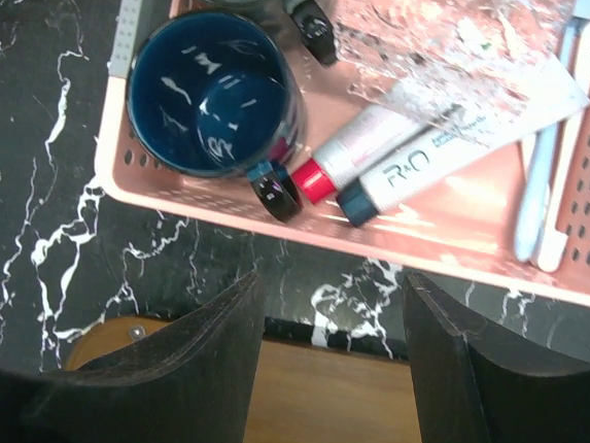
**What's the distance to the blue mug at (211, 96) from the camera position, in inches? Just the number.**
12.4

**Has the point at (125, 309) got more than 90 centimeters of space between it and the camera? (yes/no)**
No.

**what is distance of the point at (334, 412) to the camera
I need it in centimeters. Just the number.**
29.8

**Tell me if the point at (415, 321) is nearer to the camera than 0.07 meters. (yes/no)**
No.

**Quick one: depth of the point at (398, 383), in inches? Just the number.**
11.4

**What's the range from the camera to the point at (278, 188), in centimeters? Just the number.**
24.1

